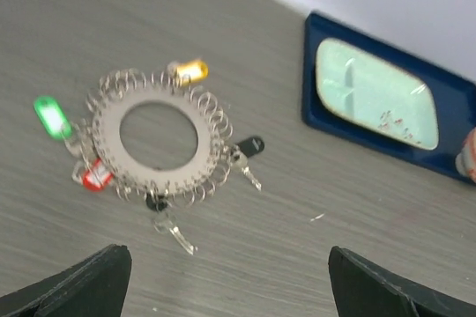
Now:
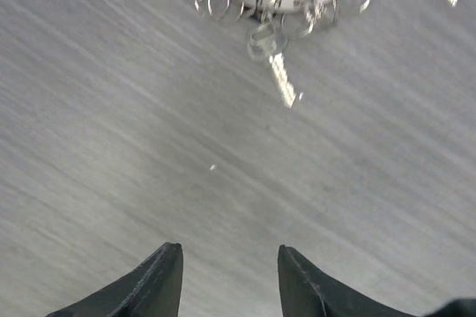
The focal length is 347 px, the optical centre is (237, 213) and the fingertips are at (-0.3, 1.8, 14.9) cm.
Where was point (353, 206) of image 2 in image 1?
[249, 304]
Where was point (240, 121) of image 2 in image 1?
[164, 274]
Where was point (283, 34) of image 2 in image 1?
[173, 215]
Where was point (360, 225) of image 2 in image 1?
[258, 315]
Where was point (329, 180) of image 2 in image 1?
[230, 293]
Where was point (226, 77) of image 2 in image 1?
[147, 249]
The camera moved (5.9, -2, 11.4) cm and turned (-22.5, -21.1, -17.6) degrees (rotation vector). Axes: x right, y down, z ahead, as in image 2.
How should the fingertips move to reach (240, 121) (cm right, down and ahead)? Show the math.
Match in image 1: (164, 274)
Lens distortion: small
Without the rotation = (164, 274) rotated by (22.5, 21.1, 17.6) degrees = (299, 131)
Shift in x = 299 - 240 = 59 px
Pixels from centre = 299 - 237 = 62 px
Depth = (focal length * move right - pixels from centre * move ahead) / shift = (347 * 5.9 - 62 * 11.4) / 59 = (2047.3 - 706.8) / 59 = 1340.5 / 59 = 22.7 cm
Right of the camera = (x - centre x) * depth / focal length = (240 - 237) * 22.7 / 347 = 0.2 cm
Down from the camera = (y - centre y) * depth / focal length = (121 - 213) * 22.7 / 347 = -6.0 cm
Offset = (right, down, depth) - fingertips = (0.2, -6.0, 22.7) - (-0.3, 1.8, 14.9) = (0.5, -7.8, 7.8) cm
Would the fingertips close on that exact spot? no
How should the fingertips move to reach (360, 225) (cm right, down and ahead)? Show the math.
Match in image 1: (258, 315)
Lens distortion: small
Without the rotation = (258, 315) rotated by (22.5, 21.1, 17.6) degrees = (378, 201)
Shift in y = 201 - 225 = -24 px
Pixels from centre = 201 - 213 = -12 px
Depth = (focal length * move down - pixels from centre * move ahead) / shift = (347 * (-2) - (-12) * 11.4) / (-24) = (-694 - (-136.8)) / (-24) = -557.2 / (-24) = 23.2 cm
Right of the camera = (x - centre x) * depth / focal length = (360 - 237) * 23.2 / 347 = 8.2 cm
Down from the camera = (y - centre y) * depth / focal length = (225 - 213) * 23.2 / 347 = 0.8 cm
Offset = (right, down, depth) - fingertips = (8.2, 0.8, 23.2) - (-0.3, 1.8, 14.9) = (8.5, -1.0, 8.3) cm
Would the fingertips close on that exact spot? no
